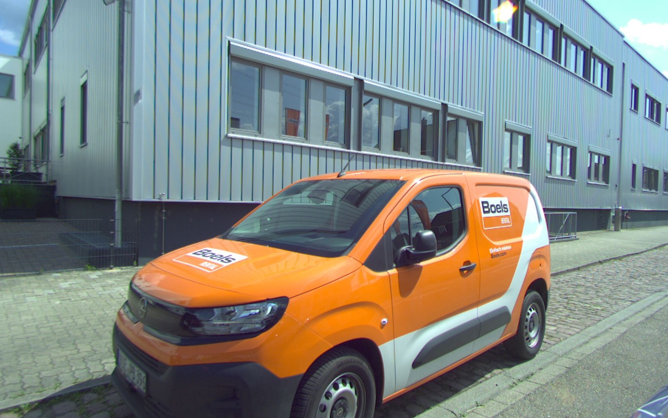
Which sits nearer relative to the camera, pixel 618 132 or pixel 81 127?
pixel 81 127

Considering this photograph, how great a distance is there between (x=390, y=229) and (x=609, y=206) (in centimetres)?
2549

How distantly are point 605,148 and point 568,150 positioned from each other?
15.6 ft

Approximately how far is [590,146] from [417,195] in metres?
21.8

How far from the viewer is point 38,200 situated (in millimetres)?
14008

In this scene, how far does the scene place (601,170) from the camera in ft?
74.6

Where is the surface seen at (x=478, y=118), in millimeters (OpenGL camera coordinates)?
(4949, 2991, -14342)

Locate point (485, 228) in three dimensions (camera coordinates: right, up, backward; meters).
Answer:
(1.28, -0.16, -3.53)

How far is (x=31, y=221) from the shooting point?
44.7ft

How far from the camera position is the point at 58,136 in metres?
13.6

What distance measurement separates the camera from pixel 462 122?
1383cm

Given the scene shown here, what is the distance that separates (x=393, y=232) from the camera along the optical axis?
2.90m

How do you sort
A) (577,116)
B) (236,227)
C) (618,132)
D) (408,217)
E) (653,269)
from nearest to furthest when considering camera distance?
(408,217) → (236,227) → (653,269) → (577,116) → (618,132)

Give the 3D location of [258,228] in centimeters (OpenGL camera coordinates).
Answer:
(-69, -17, -368)

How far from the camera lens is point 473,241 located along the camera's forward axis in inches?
132

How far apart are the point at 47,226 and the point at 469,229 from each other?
13.6 meters

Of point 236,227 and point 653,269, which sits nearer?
point 236,227

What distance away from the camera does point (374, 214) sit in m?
2.73

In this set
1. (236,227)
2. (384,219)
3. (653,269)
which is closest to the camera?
(384,219)

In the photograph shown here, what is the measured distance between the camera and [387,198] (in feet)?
9.53

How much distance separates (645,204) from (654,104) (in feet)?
23.7

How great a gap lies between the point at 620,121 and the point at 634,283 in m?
19.6

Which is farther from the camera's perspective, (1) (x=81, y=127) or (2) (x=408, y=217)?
(1) (x=81, y=127)
